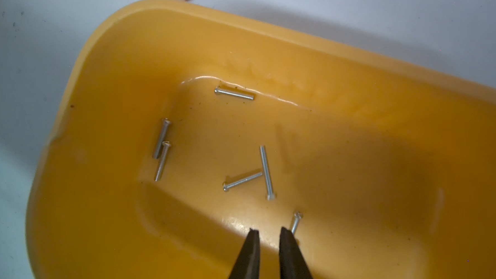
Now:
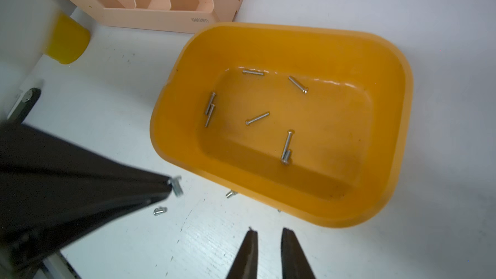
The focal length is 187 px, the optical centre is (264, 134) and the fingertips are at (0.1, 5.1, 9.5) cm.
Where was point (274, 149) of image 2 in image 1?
[270, 237]
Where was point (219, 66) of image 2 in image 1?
[172, 72]
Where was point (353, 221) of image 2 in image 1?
out of view
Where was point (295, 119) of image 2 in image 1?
[308, 189]
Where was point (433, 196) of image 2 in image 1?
out of view
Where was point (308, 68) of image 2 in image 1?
[334, 103]
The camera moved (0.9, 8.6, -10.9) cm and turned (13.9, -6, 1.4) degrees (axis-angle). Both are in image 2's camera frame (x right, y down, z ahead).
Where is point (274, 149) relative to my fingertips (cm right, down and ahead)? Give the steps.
Match in image 1: (270, 237)
Lens distortion: small
Without the rotation = (270, 237) rotated by (-13.9, 6, -1.4) degrees = (297, 308)
Parallax in y = 308 - 149 = 159 px
Pixels from centre = 308 - 134 = 174 px
Depth = (focal length × move down - pixels from centre × move ahead) / parallax = (187 × 8.6 - 174 × (-10.9)) / 159 = (1608.2 - (-1896.6)) / 159 = 3504.8 / 159 = 22.0 cm
Right of the camera = (x - centre x) × depth / focal length = (274 - 264) × 22.0 / 187 = 1.2 cm
Down from the camera = (y - centre y) × depth / focal length = (149 - 134) × 22.0 / 187 = 1.8 cm
Offset = (right, down, depth) - fingertips = (1.2, 1.8, 22.0) - (0.1, 5.1, 9.5) = (1.1, -3.3, 12.5) cm
Between the fingers? no
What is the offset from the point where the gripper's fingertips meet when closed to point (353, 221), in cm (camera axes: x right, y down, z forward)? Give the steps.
Match in image 1: out of view, so can't triangulate
Estimated depth ≈ 13.3 cm
Right of the camera ≈ 6.3 cm
Down from the camera ≈ 5.8 cm
Offset = (right, down, depth) - fingertips = (6.3, 5.8, 13.3) - (0.1, 5.1, 9.5) = (6.2, 0.7, 3.8) cm
Between the fingers? no
